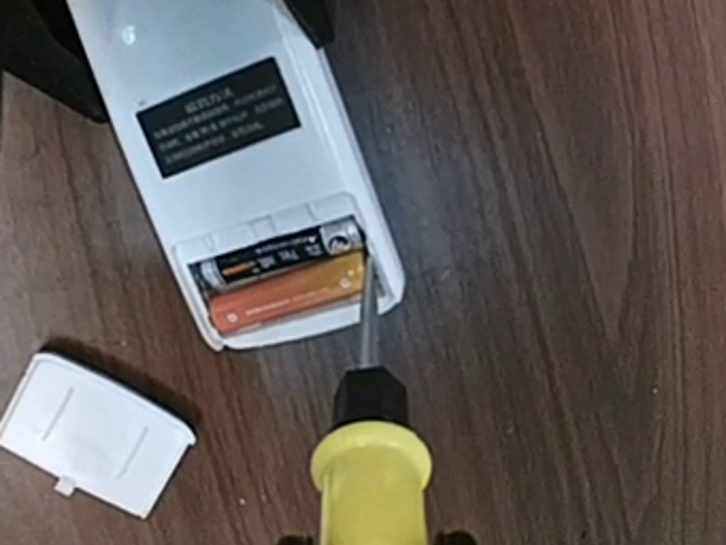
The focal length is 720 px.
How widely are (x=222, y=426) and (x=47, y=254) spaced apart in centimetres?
6.8

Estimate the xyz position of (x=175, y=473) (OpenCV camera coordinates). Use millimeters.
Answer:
(-53, 59, 199)

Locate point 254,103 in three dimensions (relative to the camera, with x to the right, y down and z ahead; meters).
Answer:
(-0.024, -0.037, 0.156)

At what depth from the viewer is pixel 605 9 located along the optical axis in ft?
0.694

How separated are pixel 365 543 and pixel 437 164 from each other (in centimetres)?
13.4

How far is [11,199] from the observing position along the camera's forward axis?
174 mm

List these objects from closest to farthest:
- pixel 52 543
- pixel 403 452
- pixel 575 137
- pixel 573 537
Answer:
pixel 403 452, pixel 52 543, pixel 575 137, pixel 573 537

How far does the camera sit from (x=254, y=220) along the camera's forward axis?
168 mm

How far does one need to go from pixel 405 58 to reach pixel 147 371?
0.113 m

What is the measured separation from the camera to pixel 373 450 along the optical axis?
0.108 metres

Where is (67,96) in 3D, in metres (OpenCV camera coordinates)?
(-0.069, -0.039, 0.154)

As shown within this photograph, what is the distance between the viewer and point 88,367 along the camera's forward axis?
0.187 metres

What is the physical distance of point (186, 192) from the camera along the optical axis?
16.6 cm

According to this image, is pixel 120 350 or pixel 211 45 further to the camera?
pixel 120 350

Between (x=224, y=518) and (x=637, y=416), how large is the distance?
0.144 meters

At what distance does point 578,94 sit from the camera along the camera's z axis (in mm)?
213

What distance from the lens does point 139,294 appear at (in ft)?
0.615

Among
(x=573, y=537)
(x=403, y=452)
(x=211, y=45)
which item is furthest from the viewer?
(x=573, y=537)

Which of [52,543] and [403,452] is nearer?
[403,452]

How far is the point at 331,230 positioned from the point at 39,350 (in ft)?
0.286

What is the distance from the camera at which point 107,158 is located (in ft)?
0.587

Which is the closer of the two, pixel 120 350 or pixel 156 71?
pixel 156 71

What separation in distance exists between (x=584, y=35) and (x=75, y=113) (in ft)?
0.502
